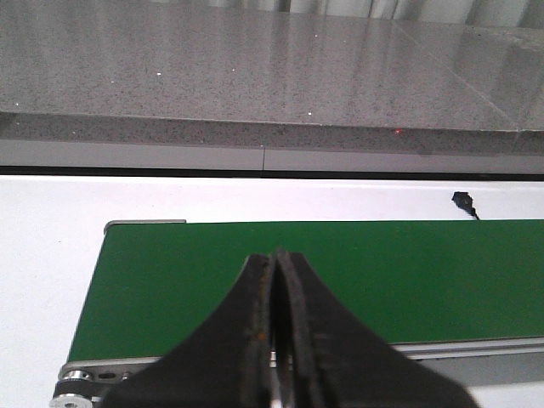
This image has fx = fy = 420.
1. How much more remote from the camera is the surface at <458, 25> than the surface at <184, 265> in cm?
~75.0 cm
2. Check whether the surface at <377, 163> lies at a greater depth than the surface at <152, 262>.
yes
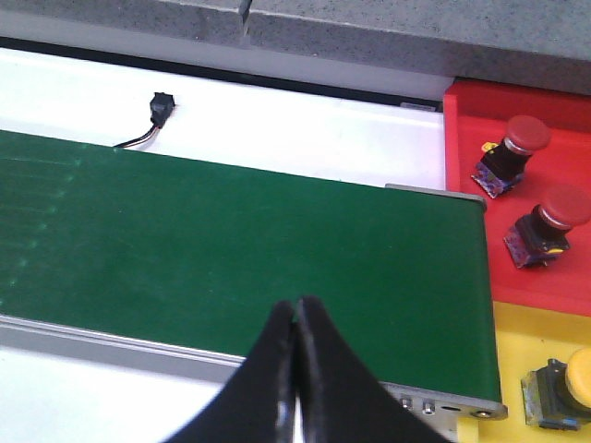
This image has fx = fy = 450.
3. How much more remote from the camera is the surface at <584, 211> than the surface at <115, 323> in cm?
~5.1 cm
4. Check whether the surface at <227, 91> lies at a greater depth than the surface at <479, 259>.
yes
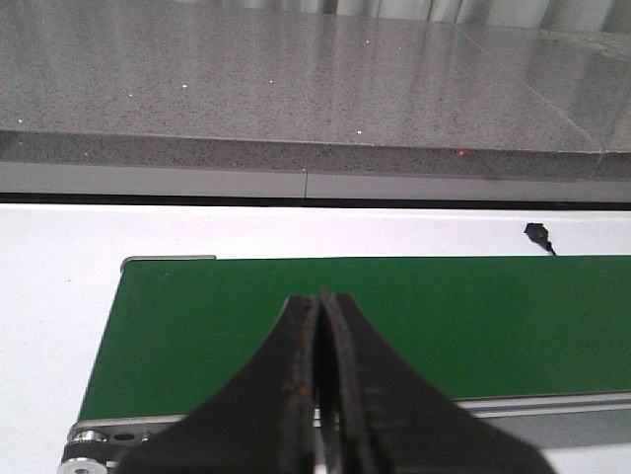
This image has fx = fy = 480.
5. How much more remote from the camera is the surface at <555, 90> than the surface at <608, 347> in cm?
~41.0 cm
